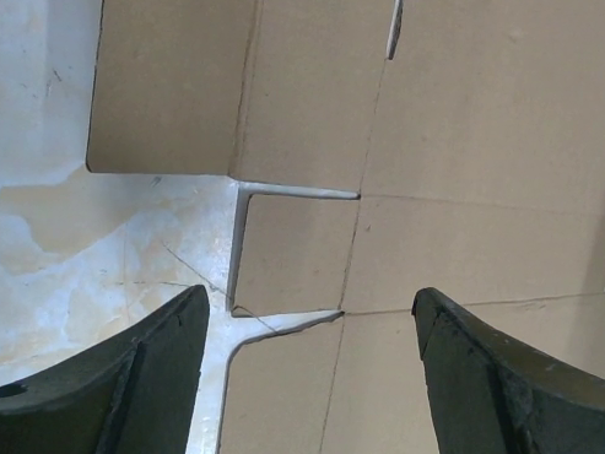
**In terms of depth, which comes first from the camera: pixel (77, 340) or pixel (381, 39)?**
Pixel (77, 340).

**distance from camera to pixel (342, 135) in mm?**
211 mm.

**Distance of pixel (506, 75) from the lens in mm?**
252 mm.

